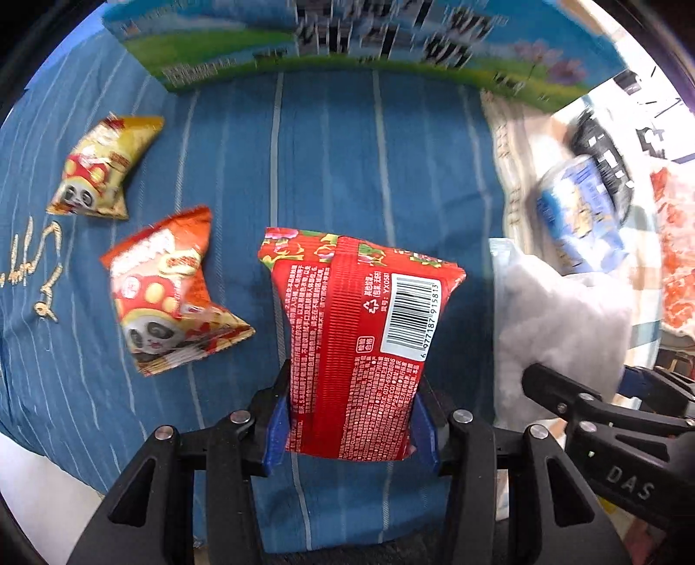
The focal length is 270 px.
viewer distance to pixel [203, 422] (centimetres) ... 15.0
measured depth of pixel [182, 281] (centimetres) ... 11.8
closer to camera (pixel [139, 305] vs pixel [415, 298]) ... pixel [415, 298]
